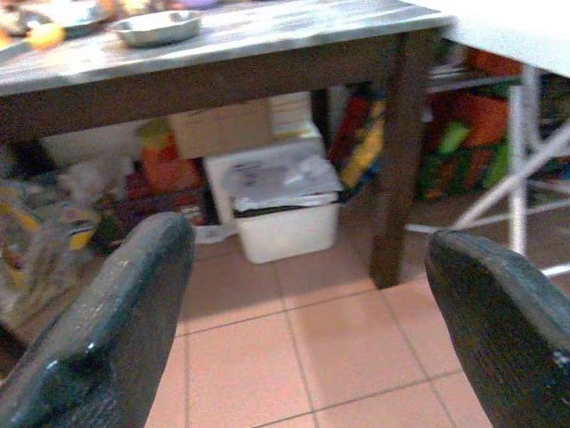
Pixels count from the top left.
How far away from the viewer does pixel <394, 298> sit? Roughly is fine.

about 1007 millimetres

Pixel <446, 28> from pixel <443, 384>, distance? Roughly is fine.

about 743 millimetres

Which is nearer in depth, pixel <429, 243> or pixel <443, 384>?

pixel <429, 243>

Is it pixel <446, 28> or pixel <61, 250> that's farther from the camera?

pixel <61, 250>

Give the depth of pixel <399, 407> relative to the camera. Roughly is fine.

about 794 millimetres

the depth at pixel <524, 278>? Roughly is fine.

about 68 millimetres

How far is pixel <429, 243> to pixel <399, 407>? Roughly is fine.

about 841 millimetres

